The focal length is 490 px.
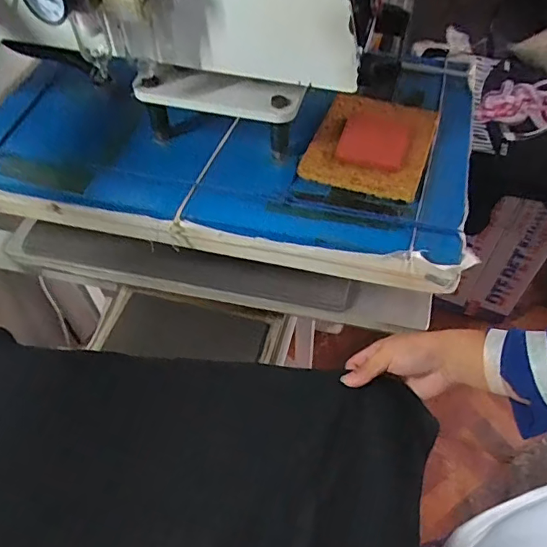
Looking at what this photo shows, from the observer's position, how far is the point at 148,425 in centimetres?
51.2

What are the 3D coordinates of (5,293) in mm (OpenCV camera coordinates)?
(-604, 57, 1167)

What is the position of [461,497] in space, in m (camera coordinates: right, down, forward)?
(0.536, 0.637, 1.279)

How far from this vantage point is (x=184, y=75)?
0.598 metres

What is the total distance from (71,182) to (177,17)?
21.4 centimetres

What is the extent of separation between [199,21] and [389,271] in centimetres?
31.4

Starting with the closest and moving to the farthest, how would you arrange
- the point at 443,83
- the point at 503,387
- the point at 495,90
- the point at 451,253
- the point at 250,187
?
the point at 503,387 → the point at 451,253 → the point at 250,187 → the point at 443,83 → the point at 495,90

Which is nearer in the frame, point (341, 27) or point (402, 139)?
point (341, 27)

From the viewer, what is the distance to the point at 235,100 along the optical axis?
1.899 feet

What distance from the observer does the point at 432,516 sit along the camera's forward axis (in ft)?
4.120

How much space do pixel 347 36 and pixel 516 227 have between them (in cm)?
108.5

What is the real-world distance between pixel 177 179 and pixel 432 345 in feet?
1.130

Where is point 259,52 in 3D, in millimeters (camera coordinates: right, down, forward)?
(-11, -217, 547)

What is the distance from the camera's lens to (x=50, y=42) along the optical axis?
602mm

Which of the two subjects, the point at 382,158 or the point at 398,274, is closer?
the point at 398,274

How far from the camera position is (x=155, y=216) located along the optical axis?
0.582 m

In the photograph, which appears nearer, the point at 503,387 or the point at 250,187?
the point at 503,387

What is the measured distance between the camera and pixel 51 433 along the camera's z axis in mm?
517

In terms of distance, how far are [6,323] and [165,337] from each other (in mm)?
586

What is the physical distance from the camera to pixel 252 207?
1.876ft

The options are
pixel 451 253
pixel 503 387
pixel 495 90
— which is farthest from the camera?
pixel 495 90

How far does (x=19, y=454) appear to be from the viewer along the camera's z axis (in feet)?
1.636

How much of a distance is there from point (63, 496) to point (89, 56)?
44.3 centimetres
